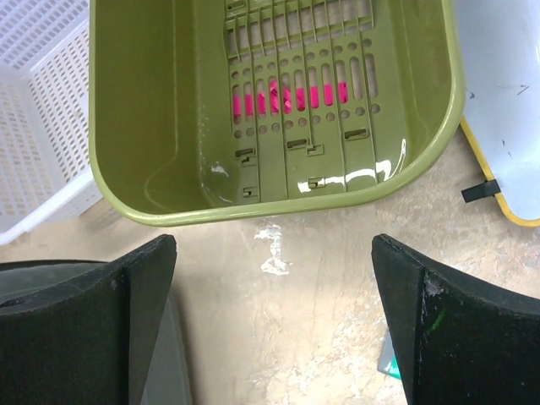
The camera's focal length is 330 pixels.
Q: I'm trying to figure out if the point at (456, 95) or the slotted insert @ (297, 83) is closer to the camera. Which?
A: The point at (456, 95).
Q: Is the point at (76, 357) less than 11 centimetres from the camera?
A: Yes.
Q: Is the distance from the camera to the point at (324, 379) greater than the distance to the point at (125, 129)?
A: Yes.
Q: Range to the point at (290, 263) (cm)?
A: 37.8 centimetres.
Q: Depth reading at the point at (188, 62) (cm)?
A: 41.1 centimetres.
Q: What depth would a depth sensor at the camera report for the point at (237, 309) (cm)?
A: 39.1 centimetres.
